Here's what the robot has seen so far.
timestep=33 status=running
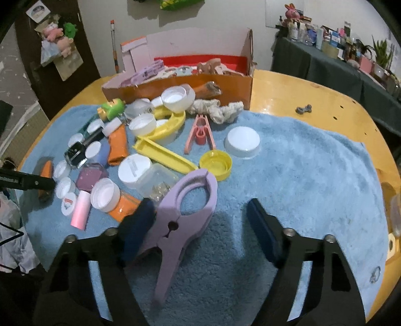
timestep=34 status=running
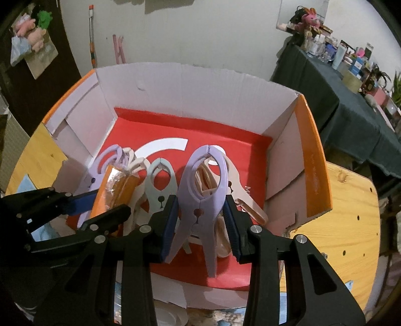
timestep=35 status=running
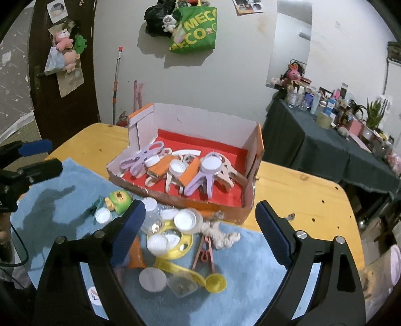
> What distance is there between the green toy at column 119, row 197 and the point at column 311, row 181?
~47.6 centimetres
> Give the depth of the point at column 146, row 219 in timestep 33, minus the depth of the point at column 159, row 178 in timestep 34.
-9.1 centimetres
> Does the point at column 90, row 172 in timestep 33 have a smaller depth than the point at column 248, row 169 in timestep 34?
Yes
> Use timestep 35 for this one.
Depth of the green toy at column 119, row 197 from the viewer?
~23.0 centimetres
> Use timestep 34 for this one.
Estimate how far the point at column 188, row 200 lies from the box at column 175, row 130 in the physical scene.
~14.3 centimetres
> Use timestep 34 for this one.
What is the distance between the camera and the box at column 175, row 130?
~23.2 centimetres
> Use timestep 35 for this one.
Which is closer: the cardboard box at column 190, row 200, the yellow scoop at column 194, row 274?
The yellow scoop
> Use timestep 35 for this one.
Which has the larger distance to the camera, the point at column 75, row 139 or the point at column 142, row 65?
The point at column 142, row 65
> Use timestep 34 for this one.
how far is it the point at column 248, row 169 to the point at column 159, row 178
~11.9 centimetres
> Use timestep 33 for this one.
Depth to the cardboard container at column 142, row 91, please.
~21.7 centimetres
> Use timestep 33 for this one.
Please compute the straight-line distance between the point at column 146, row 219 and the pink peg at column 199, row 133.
~10.7 centimetres
